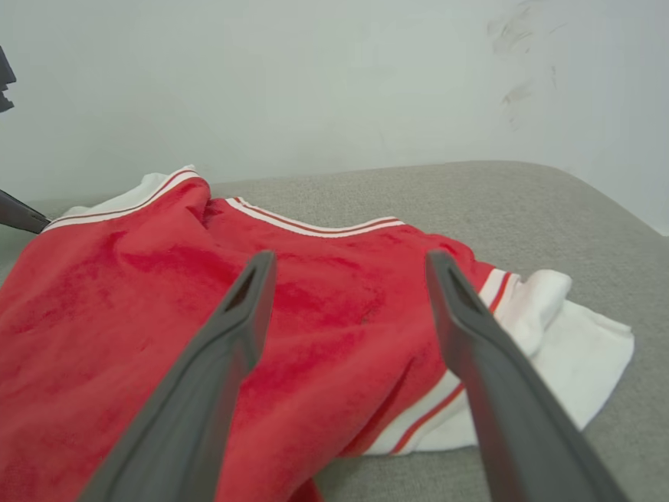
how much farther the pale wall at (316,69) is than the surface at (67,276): 283 mm
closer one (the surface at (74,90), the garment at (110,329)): The garment at (110,329)
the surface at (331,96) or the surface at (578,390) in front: The surface at (578,390)
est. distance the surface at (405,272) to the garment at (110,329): 166 mm
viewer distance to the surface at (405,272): 227 mm
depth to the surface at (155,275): 236 mm
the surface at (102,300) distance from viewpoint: 216 mm
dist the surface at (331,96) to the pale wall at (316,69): 41 mm
